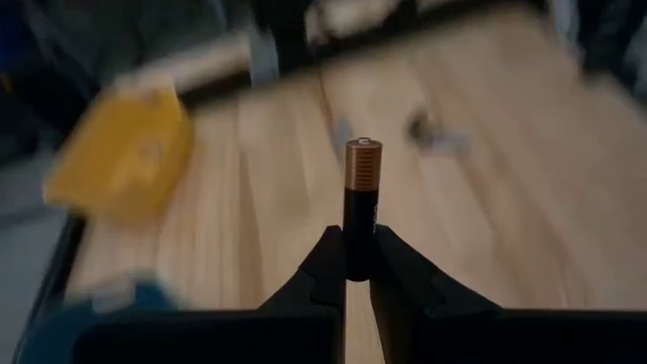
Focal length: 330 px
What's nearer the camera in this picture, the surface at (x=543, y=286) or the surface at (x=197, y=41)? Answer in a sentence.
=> The nearer one is the surface at (x=543, y=286).
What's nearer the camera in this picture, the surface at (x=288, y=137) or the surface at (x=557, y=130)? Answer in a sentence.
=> The nearer one is the surface at (x=557, y=130).
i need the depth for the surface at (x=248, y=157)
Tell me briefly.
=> Roughly 467 mm.
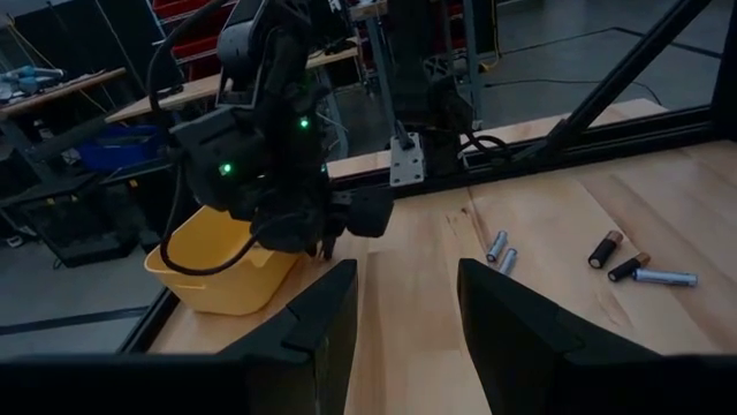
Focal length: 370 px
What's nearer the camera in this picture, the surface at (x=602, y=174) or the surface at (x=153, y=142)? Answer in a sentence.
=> The nearer one is the surface at (x=602, y=174).
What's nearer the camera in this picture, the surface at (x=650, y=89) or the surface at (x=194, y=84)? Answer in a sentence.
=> The nearer one is the surface at (x=650, y=89).
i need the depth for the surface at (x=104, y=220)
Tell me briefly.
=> Roughly 2338 mm.
